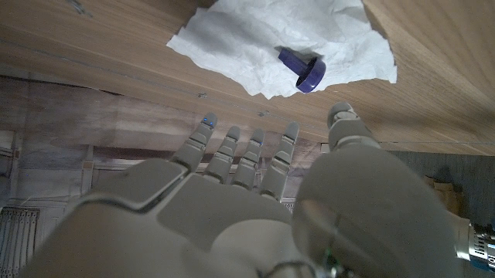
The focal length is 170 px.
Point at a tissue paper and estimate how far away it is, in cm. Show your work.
Position in the image: (234, 35)
Edges: (174, 49), (390, 49)
Size in the image = 390 - 174 = 216 px
Physical size ~ 23.2 cm
Distance from the camera = focal length * physical size / size in the image = 170 * 23.2 / 216 = 18.3 cm
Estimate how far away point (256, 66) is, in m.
0.221
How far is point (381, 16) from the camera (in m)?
0.127
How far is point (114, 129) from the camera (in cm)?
57.2
